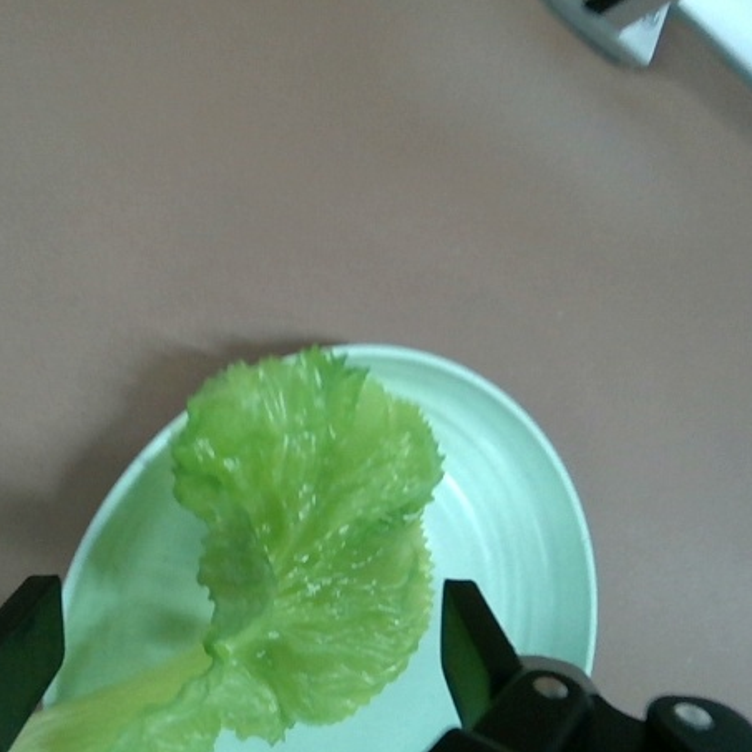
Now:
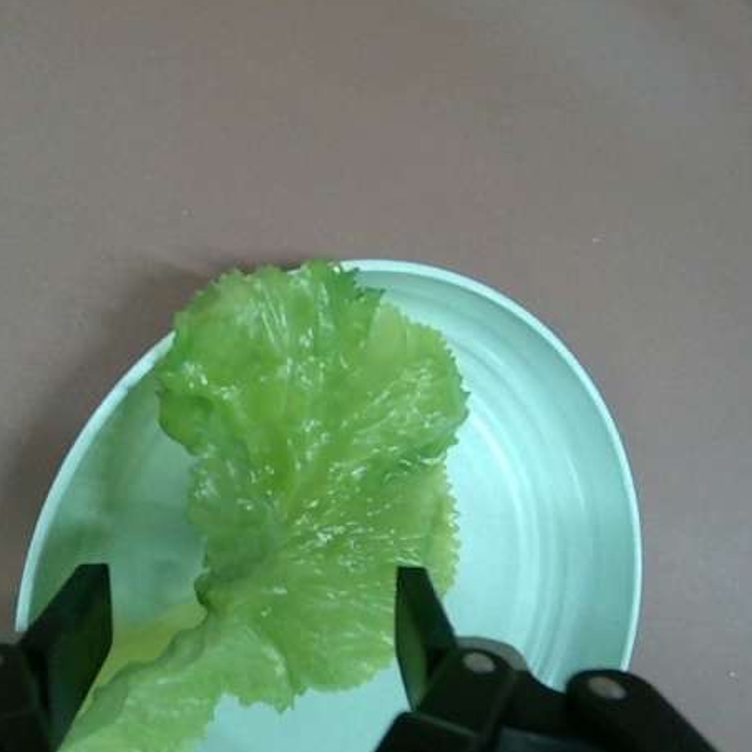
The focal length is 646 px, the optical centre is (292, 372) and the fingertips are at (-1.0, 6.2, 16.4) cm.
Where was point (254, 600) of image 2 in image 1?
[251, 643]
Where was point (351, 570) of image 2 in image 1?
[336, 617]
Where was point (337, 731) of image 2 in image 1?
out of view
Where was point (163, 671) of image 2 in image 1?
[174, 711]
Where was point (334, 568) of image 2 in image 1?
[322, 615]
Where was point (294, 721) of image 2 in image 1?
out of view
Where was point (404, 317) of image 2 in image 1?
[387, 394]
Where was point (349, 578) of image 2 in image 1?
[335, 624]
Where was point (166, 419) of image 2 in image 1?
[181, 493]
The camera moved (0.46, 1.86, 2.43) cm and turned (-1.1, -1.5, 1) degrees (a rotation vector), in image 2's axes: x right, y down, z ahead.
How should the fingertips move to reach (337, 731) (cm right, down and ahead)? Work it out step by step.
In image 1: out of view, so can't triangulate
Estimated depth ≈ 19.9 cm
Right of the camera = (x - centre x) · depth / focal length = (337 - 292) · 19.9 / 646 = 1.4 cm
Down from the camera = (y - centre y) · depth / focal length = (731 - 372) · 19.9 / 646 = 11.1 cm
From the fingertips = (right, down, depth) - fingertips = (1.4, 11.1, 19.9) - (-1.0, 6.2, 16.4) = (2.4, 4.9, 3.5) cm
Would the fingertips close on that exact spot? no
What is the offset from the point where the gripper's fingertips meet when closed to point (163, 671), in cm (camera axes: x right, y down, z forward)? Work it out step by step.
In image 1: (174, 711)
Lens distortion: small
Without the rotation = (174, 711) rotated by (1.1, 1.5, -1) degrees = (198, 696)
Parallax in x = 198 - 163 = 35 px
Pixels from centre = 198 - 292 = -94 px
Depth = (focal length · move right - pixels from centre · move ahead) / parallax = (646 · 0.46 - (-94) · 2.43) / 35 = (297.16 - (-228.42)) / 35 = 525.58 / 35 = 15.0 cm
Right of the camera = (x - centre x) · depth / focal length = (163 - 292) · 15.0 / 646 = -3.0 cm
Down from the camera = (y - centre y) · depth / focal length = (671 - 372) · 15.0 / 646 = 6.9 cm
From the fingertips = (right, down, depth) - fingertips = (-3.0, 6.9, 15.0) - (-1.0, 6.2, 16.4) = (-2.0, 0.7, -1.4) cm
Would the fingertips close on that exact spot? yes
